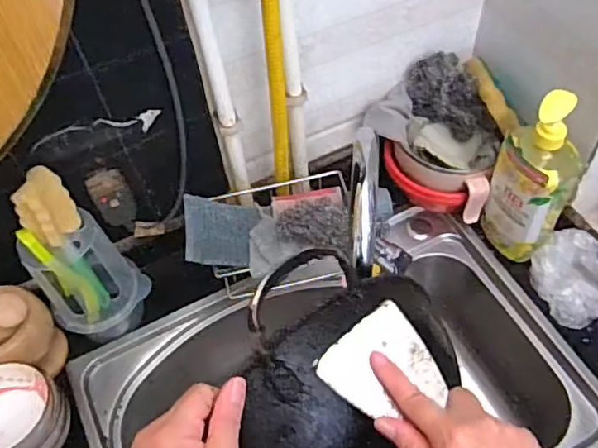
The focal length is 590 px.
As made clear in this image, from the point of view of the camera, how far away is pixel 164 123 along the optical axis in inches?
28.02

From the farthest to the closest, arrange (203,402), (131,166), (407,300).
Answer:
(131,166) > (407,300) > (203,402)

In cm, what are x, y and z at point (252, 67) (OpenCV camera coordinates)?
(-5.4, -18.5, 70.6)

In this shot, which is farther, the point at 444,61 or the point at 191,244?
the point at 444,61

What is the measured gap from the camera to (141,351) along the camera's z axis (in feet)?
2.610

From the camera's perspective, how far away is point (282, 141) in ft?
2.414

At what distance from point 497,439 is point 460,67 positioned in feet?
1.933

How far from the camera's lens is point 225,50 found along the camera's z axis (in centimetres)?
66.9

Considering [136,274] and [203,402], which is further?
[136,274]

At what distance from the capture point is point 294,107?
2.463ft

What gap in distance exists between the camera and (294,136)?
0.798 metres

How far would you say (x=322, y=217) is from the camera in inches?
26.81

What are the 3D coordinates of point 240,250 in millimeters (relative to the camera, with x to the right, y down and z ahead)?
(-68, 31, 703)

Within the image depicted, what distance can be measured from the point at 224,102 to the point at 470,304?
437mm

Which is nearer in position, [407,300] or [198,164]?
[407,300]

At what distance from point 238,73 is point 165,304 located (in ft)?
1.119

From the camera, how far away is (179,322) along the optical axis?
824 mm

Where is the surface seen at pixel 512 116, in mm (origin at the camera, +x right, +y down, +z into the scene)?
(282, -142, 770)

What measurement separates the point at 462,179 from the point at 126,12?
0.473m

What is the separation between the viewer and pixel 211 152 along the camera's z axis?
2.565ft

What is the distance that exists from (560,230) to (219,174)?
475 mm

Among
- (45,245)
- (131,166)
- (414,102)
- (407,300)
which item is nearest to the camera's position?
(407,300)

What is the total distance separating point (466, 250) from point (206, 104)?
1.353ft
